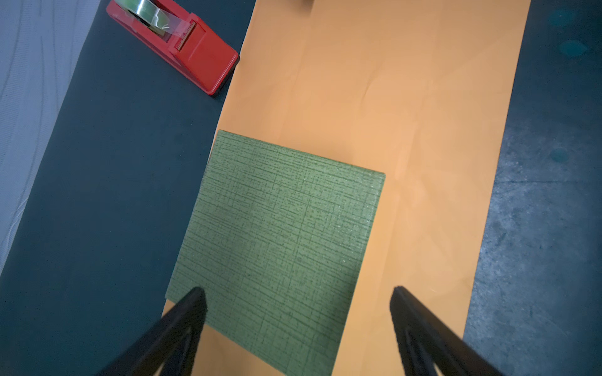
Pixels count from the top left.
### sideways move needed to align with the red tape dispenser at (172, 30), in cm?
Around 13.3 centimeters left.

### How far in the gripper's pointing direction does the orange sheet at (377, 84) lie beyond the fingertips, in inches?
About 6.5 inches along the axis.

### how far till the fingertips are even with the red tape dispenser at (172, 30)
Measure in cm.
Around 20.5 centimeters forward.

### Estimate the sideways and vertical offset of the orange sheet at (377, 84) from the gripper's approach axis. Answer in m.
You'd move 0.078 meters right and 0.077 meters up.

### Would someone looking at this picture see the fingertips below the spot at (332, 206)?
Yes.

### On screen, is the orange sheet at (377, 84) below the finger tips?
No.

